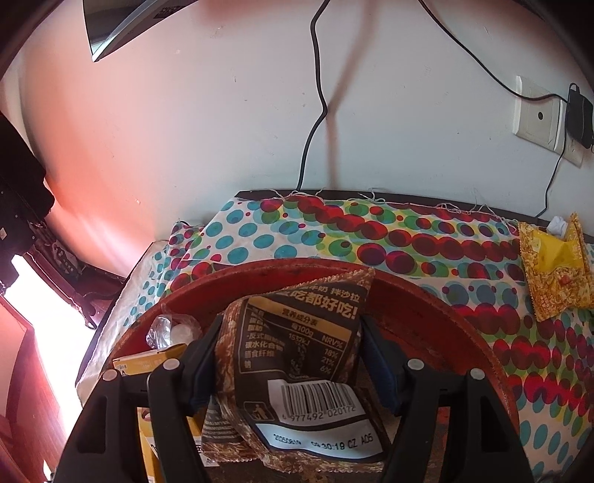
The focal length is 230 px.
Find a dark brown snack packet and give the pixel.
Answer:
(304, 356)

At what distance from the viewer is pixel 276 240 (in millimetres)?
260

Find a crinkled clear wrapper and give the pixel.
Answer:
(167, 328)

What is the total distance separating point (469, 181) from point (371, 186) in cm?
14.9

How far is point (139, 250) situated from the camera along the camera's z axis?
27.05 inches

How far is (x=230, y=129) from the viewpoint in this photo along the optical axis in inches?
11.29

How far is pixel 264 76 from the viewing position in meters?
0.217

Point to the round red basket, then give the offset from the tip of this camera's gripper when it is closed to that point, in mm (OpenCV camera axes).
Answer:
(438,308), offset (99, 1, -1)

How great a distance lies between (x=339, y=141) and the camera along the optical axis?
262 millimetres

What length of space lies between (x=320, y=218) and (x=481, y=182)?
24.0 centimetres

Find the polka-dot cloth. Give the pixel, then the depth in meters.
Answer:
(334, 230), 0.253 meters

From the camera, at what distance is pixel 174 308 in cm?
17.6

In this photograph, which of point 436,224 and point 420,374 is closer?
point 420,374

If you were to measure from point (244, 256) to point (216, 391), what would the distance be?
0.186 meters

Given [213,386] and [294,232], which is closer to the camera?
[213,386]

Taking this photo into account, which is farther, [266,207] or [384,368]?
[266,207]

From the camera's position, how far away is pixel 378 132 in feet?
0.775

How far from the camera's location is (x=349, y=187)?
310mm

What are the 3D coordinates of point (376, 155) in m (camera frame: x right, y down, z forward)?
(0.108, -0.131, 0.261)

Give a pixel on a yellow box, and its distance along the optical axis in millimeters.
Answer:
(148, 362), 107 millimeters

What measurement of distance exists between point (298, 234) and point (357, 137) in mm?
146

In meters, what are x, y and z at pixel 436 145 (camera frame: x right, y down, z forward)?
(0.179, -0.139, 0.218)
